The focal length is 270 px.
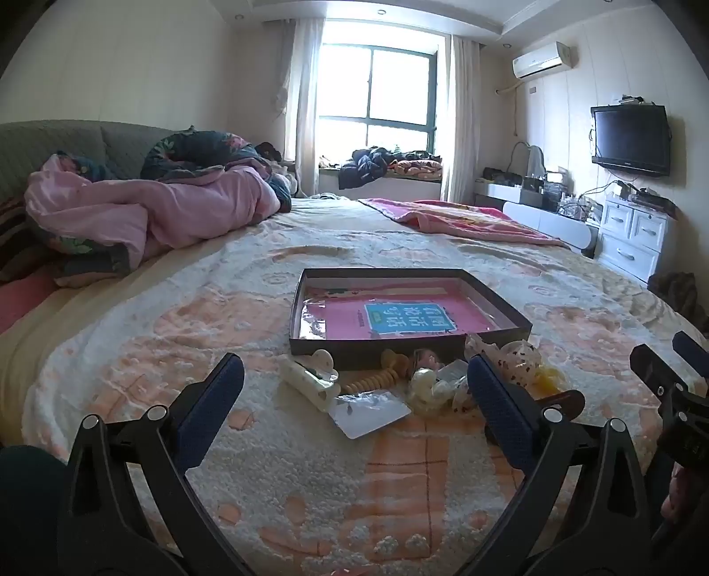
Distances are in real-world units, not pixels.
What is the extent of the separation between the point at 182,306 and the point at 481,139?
336.7 centimetres

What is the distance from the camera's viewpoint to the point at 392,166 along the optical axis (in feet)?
9.355

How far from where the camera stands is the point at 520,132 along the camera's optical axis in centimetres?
239.0

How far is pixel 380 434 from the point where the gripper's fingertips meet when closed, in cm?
11.7

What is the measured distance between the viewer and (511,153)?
263.0 cm

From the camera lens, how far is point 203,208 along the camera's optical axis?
2.332ft

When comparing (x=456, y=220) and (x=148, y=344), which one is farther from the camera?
(x=456, y=220)

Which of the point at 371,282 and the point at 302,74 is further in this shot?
the point at 302,74

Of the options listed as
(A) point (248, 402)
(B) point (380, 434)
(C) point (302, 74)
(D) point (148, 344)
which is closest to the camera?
(B) point (380, 434)

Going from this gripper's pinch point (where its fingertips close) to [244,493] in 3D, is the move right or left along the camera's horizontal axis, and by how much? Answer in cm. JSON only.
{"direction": "left", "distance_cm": 7.7}

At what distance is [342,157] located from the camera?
10.027ft

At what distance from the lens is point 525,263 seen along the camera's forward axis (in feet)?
2.205

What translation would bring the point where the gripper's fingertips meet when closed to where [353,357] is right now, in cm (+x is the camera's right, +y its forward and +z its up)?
(0.0, 14.6, -4.2)

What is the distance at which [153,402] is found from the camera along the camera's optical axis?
201 mm

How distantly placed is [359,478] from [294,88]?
306.8cm

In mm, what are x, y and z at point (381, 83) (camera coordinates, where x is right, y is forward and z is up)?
(375, 2921, 2642)

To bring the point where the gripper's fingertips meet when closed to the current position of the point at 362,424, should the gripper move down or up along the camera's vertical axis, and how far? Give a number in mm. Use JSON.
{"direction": "down", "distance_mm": 79}

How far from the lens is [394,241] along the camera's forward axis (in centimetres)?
79.1

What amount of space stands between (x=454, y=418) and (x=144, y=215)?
2.630 ft

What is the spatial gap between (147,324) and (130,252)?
0.333 metres

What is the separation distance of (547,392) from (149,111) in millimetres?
2309

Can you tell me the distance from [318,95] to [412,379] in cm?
295.4

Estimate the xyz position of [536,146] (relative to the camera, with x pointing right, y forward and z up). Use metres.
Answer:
(1.942, 2.146, 1.445)

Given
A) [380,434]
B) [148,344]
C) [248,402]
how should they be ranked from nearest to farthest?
[380,434], [248,402], [148,344]

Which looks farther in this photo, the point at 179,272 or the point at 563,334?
the point at 179,272

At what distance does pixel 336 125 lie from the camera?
2.994m

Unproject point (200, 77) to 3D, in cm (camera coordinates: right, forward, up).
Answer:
(-141.2, 169.0, 189.7)
